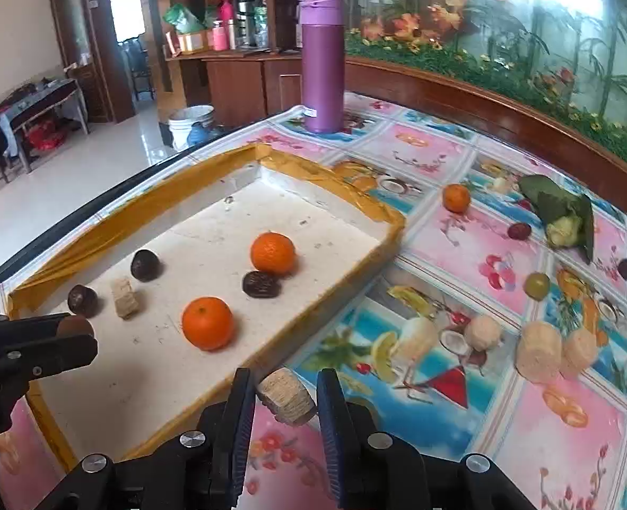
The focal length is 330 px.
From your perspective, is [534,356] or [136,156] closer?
[534,356]

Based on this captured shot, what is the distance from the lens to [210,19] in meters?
1.52

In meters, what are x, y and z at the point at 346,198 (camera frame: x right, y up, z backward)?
(0.030, 0.051, -0.290)

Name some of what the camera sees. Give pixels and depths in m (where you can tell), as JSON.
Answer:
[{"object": "small orange", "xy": [455, 198], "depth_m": 0.319}, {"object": "green round fruit", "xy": [536, 284], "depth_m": 0.238}, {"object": "table", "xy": [575, 458]}, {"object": "tan cut chunk", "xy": [288, 402], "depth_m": 0.107}]

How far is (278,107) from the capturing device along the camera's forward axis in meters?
1.44

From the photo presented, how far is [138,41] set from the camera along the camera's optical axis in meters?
3.19

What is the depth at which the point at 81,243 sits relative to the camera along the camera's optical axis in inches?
8.94

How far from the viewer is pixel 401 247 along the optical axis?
0.28 metres

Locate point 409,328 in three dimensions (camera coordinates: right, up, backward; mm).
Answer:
(70, -51, -223)

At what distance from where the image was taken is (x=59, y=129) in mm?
2884

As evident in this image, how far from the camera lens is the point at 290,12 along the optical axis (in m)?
1.26

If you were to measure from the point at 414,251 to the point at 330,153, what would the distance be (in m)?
0.20

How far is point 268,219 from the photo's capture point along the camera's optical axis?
306mm

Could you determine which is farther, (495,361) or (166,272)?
(166,272)

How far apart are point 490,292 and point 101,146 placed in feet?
10.90

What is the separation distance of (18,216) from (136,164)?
1.07 m

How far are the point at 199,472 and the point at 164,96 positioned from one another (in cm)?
248.5

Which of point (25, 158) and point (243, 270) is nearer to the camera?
point (243, 270)
